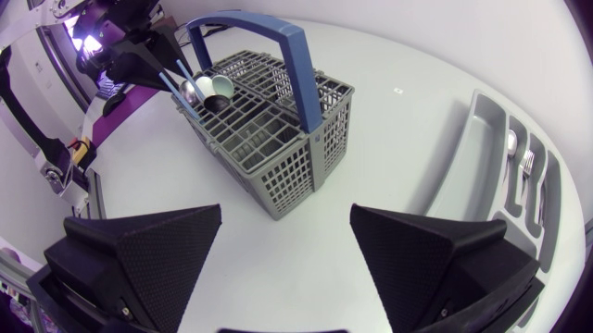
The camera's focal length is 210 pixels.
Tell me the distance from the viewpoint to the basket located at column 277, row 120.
~199 mm
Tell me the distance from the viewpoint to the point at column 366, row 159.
~296 mm
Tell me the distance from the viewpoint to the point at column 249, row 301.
~203 mm
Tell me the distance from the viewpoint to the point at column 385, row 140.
~312 mm
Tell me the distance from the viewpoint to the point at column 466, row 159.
~257 mm
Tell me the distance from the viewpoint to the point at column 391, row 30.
~521 mm
